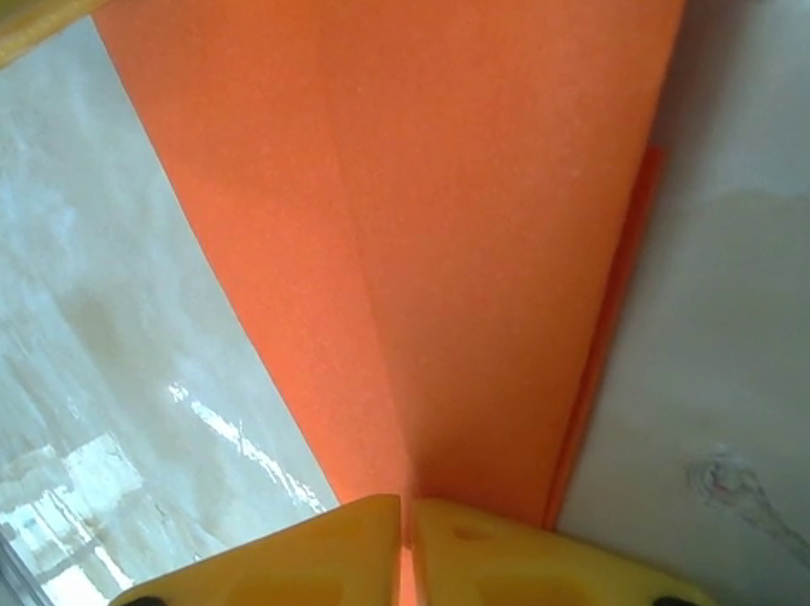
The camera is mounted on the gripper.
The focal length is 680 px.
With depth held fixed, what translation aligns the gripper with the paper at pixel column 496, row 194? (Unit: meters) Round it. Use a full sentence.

The alignment correction needed for the paper in the gripper's own frame is 0.01 m right and 0.05 m up.

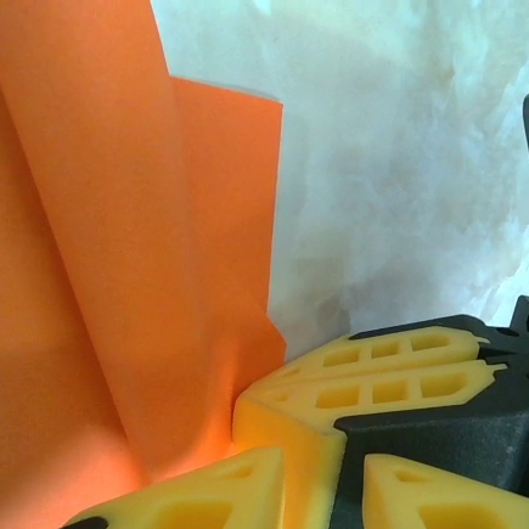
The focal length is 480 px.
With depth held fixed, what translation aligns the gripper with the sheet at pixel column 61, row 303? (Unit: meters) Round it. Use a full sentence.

The alignment correction needed for the sheet at pixel column 61, row 303 in the gripper's own frame is 0.05 m left and 0.03 m up.

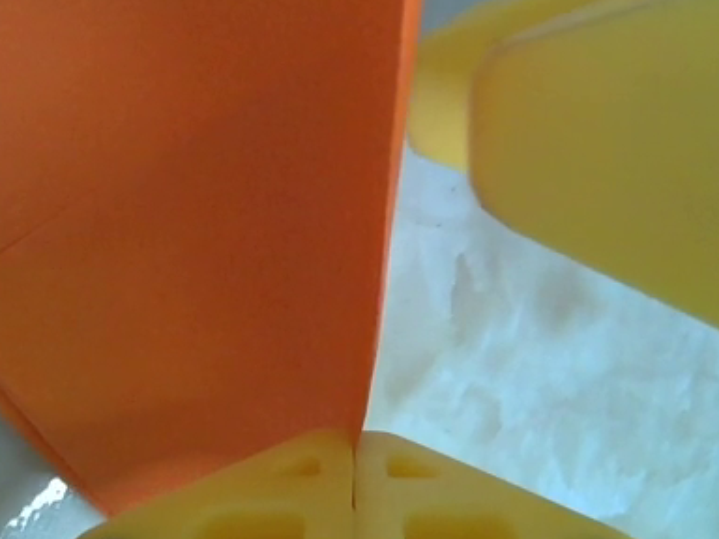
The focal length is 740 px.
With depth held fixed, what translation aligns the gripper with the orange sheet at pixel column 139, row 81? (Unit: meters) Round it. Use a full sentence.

The alignment correction needed for the orange sheet at pixel column 139, row 81 in the gripper's own frame is 0.03 m left and 0.04 m up.

